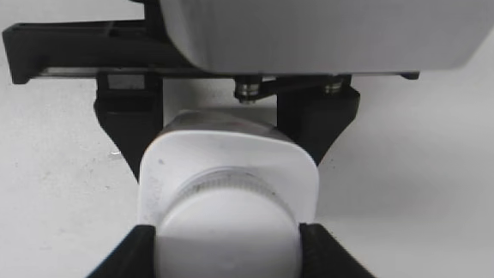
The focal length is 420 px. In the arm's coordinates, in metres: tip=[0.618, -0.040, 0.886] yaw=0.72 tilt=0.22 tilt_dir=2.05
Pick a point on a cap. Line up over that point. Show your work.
Cap: at (228, 267)
Going straight down, the gripper lands at: (229, 257)
Offset right in the image ~ -0.001 m
Offset up in the image ~ 0.005 m (measured parallel to the ground, though from here the point appears below the landing spot)
Image right, in the arm's axes = (cos(yaw), sin(yaw)) = (cos(0.72), sin(0.72)) = (0.752, 0.659)
Image up, in the arm's axes = (-sin(yaw), cos(yaw)) = (-0.659, 0.752)
Move = offset right * image right + offset up * image up = -0.001 * (0.752, 0.659) + 0.005 * (-0.659, 0.752) = (-0.004, 0.003) m
New position = tip + move = (0.618, -0.040) + (-0.004, 0.003) = (0.614, -0.037) m
Distance to move = sqrt((-0.004)**2 + 0.003**2) = 0.005 m
Lined up before moving (within 0.02 m)? 0.005 < 0.02, so yes
